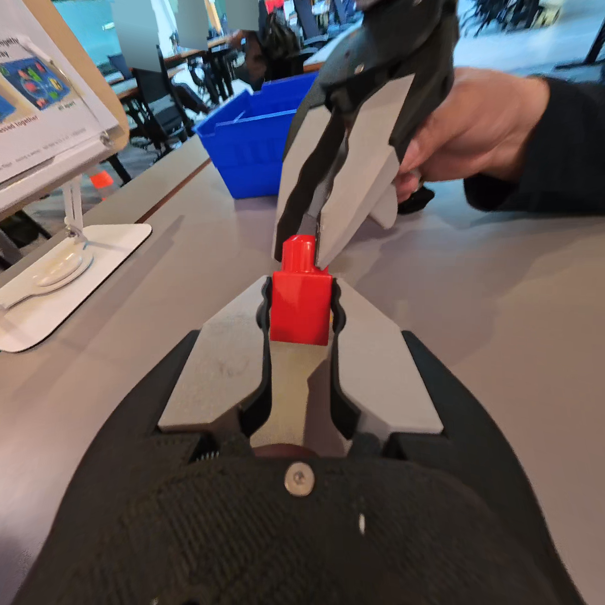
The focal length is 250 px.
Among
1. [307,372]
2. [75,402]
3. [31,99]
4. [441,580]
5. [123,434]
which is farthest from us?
[31,99]

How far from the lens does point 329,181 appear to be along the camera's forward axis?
169 millimetres

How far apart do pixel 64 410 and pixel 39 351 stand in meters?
0.098

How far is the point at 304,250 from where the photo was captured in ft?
0.441

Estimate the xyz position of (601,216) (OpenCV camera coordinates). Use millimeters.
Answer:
(276, -79, 235)

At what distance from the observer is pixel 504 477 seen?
5.4 cm

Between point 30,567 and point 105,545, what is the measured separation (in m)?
0.197

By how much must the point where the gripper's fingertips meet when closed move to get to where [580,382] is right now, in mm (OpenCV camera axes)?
(167, 63, 0)

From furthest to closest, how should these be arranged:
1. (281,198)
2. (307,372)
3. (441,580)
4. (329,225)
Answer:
(307,372), (281,198), (329,225), (441,580)

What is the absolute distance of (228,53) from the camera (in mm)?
3471

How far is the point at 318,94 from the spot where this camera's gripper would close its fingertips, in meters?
0.120

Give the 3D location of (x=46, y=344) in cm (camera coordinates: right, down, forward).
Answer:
(-26.7, 4.4, 26.5)

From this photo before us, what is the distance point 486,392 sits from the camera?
0.520ft

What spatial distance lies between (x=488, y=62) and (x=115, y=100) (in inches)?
186.80

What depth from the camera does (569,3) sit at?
3912 mm

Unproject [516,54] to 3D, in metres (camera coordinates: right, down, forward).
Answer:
(2.706, -3.135, 3.203)

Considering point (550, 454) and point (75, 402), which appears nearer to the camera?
point (550, 454)

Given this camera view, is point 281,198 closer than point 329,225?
No

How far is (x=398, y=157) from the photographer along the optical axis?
0.122m

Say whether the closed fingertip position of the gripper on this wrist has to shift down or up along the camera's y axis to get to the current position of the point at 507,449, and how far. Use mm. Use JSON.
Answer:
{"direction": "down", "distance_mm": 48}

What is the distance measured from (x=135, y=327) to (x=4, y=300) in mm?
226

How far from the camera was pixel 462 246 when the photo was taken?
244 mm

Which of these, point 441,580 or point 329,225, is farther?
point 329,225

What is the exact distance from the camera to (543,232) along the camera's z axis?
0.235 metres

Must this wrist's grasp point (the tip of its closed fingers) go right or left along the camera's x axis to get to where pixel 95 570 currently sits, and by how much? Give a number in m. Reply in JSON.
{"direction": "left", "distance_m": 0.032}

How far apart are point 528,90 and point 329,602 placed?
0.276 m

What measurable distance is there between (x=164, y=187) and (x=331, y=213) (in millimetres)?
502
